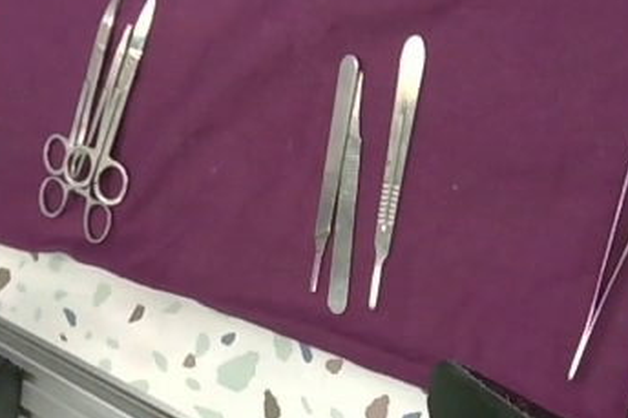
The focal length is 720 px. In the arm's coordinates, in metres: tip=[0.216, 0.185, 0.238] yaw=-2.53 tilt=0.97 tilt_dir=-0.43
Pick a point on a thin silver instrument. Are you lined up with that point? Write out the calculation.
Thin silver instrument: at (409, 75)
Going straight down, the gripper lands at: (518, 295)
Offset right in the image ≈ -0.052 m
Offset up in the image ≈ 0.105 m
Image right, in the arm's axes = (cos(yaw), sin(yaw)) = (cos(-2.53), sin(-2.53)) = (-0.819, -0.574)
Image up, in the arm's axes = (-sin(yaw), cos(yaw)) = (0.574, -0.819)
Move = offset right · image right + offset up · image up = -0.052 · (-0.819, -0.574) + 0.105 · (0.574, -0.819) = (0.103, -0.056) m
Goal = tip + move = (0.216, 0.185) + (0.103, -0.056) = (0.319, 0.129) m
Length of the move = √(0.103² + (-0.056)²) = 0.117 m
Lined up (within 0.02 m)? 0.117 ≥ 0.02, so no
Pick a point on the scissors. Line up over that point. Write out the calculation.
Scissors: at (86, 167)
Going straight down, the gripper lands at: (518, 295)
Offset right in the image ≈ -0.277 m
Offset up in the image ≈ 0.071 m
Image right, in the arm's axes = (cos(yaw), sin(yaw)) = (cos(-2.53), sin(-2.53)) = (-0.819, -0.574)
Image up, in the arm's axes = (-sin(yaw), cos(yaw)) = (0.574, -0.819)
Move = offset right · image right + offset up · image up = -0.277 · (-0.819, -0.574) + 0.071 · (0.574, -0.819) = (0.268, 0.101) m
Goal = tip + move = (0.216, 0.185) + (0.268, 0.101) = (0.484, 0.286) m
Length of the move = √(0.268² + 0.101²) = 0.286 m
Lined up before moving (within 0.02 m)? 0.286 ≥ 0.02, so no
